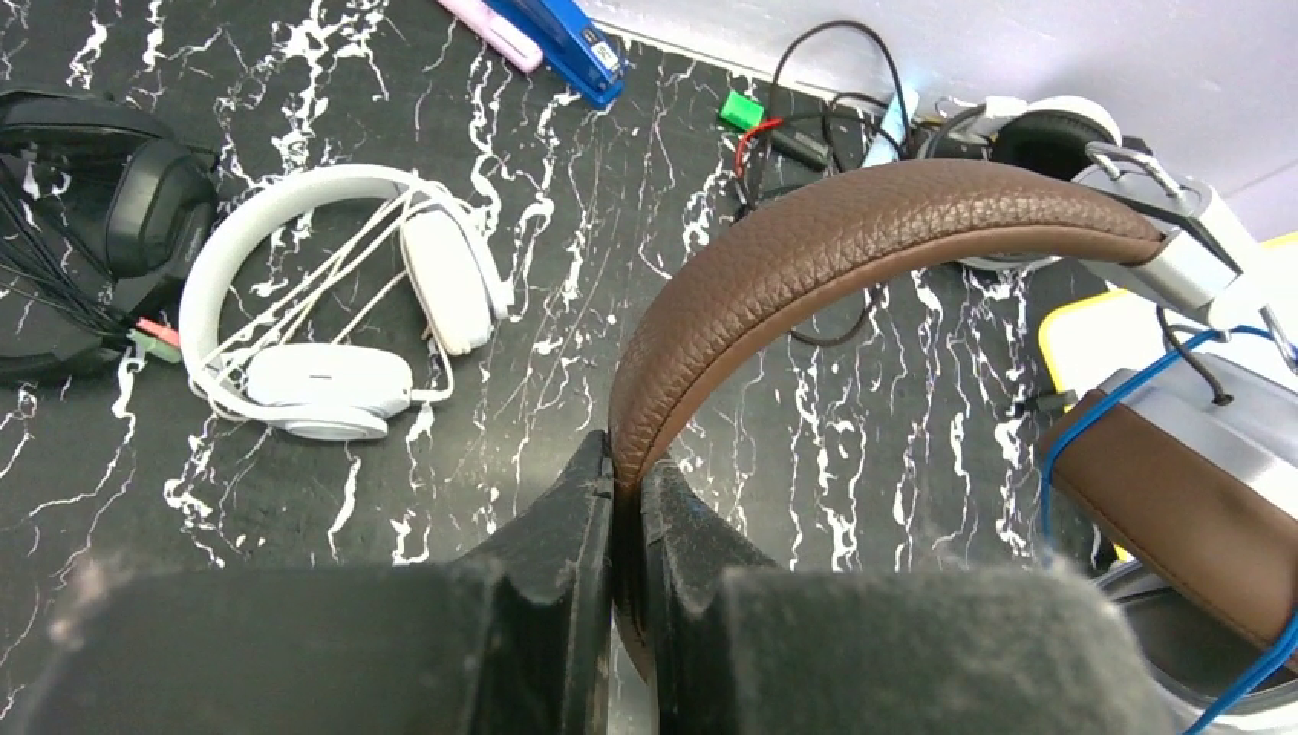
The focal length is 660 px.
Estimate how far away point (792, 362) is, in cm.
53.2
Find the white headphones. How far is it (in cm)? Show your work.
Pixel: (326, 391)
Endpoints: (196, 390), (472, 222)
Apparent span = √((472 - 196)² + (390 - 222)²) = 323 px
Physical span ≈ 18.8 cm
Depth = focal length × physical span / apparent span = 660 × 18.8 / 323 = 38.4 cm
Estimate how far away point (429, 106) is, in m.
0.502
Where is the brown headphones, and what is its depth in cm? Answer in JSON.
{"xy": [894, 218], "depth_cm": 10.3}
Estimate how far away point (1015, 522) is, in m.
0.553
